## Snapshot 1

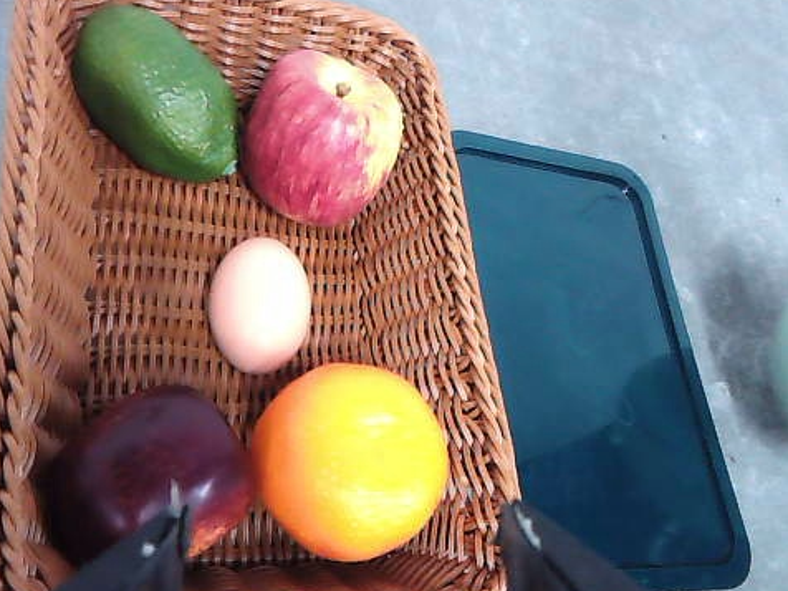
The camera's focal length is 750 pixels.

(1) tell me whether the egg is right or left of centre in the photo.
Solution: left
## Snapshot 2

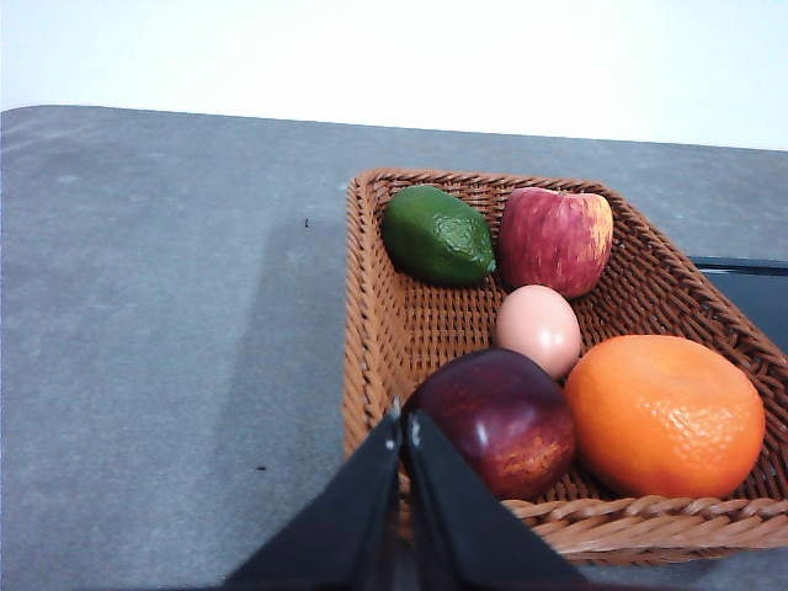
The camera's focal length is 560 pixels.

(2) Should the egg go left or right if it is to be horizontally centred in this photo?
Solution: left
